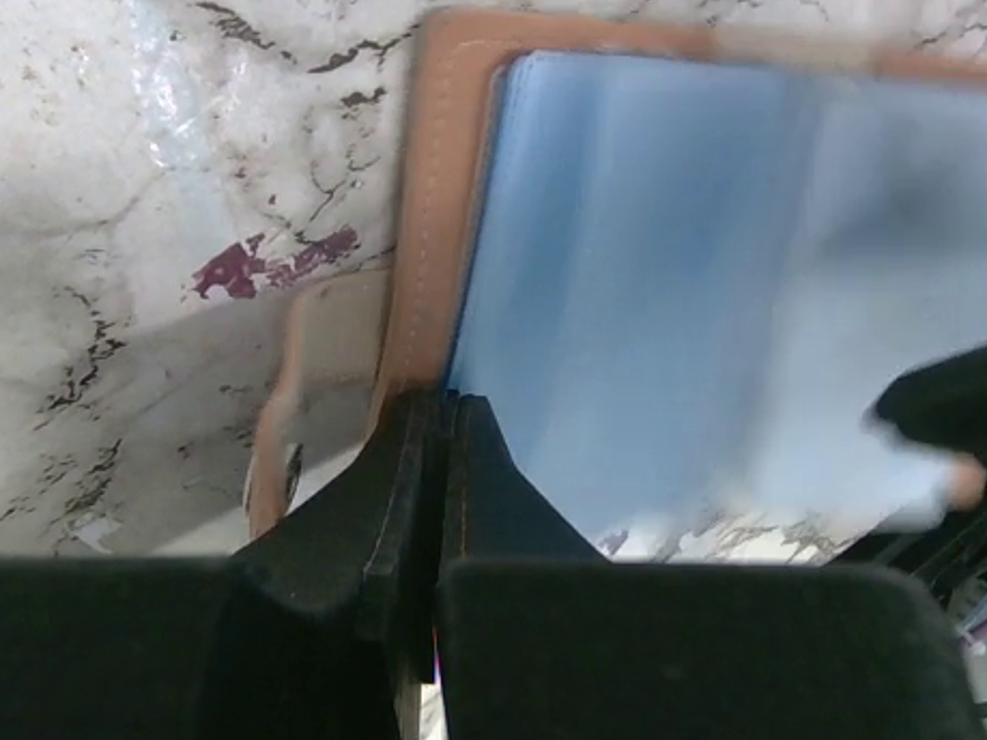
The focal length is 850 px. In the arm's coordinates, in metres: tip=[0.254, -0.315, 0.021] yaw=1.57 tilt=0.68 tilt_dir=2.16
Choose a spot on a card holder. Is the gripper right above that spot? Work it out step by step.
Card holder: pixel (755, 274)
Spot straight below the gripper: (423, 393)
Gap right in the image ≈ 0.073 m
Gap up in the image ≈ 0.009 m
Image right, in the arm's axes = (cos(yaw), sin(yaw)) = (cos(1.57), sin(1.57)) = (0.001, 1.000)
Image up, in the arm's axes = (-sin(yaw), cos(yaw)) = (-1.000, 0.001)
Move = gap right · image right + gap up · image up = 0.073 · (0.001, 1.000) + 0.009 · (-1.000, 0.001) = (-0.009, 0.073) m
Goal = tip + move = (0.254, -0.315) + (-0.009, 0.073) = (0.245, -0.242) m
Distance to move = √((-0.009)² + 0.073²) = 0.074 m
Lined up (within 0.02 m)? 0.074 ≥ 0.02, so no
